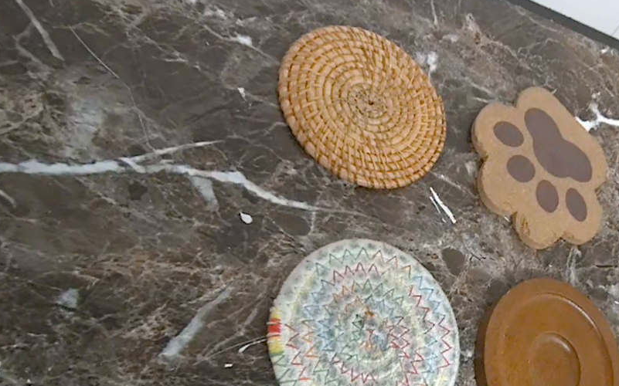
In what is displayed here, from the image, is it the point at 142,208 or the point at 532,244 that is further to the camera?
the point at 532,244

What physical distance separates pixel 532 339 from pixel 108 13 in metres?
0.286

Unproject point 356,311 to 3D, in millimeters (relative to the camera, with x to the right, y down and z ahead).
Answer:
(25, 59, 278)

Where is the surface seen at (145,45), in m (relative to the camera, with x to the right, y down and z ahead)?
(-0.079, -0.069, 0.328)

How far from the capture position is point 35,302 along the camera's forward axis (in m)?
0.260

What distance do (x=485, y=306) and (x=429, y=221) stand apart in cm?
6.2

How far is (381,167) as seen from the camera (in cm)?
32.2

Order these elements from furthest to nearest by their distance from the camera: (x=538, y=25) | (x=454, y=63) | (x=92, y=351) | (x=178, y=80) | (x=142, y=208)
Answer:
(x=538, y=25) > (x=454, y=63) > (x=178, y=80) > (x=142, y=208) > (x=92, y=351)

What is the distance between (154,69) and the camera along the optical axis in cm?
32.2

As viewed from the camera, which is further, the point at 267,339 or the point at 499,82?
the point at 499,82

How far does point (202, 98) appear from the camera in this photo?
0.322 metres

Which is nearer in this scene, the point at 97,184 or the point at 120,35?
the point at 97,184

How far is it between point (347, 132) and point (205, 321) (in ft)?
0.427

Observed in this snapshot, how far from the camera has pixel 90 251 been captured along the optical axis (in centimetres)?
27.4

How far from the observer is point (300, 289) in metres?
0.276

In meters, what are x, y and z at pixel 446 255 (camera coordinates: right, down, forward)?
(0.083, 0.035, 0.312)

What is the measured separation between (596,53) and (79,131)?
15.39 inches

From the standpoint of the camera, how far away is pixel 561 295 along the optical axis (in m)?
0.306

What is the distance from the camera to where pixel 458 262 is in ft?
1.027

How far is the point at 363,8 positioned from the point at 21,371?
0.900 ft

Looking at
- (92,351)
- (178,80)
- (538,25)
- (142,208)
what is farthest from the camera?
(538,25)

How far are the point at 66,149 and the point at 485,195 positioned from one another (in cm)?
22.5

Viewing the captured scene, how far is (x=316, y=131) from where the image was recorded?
322 millimetres
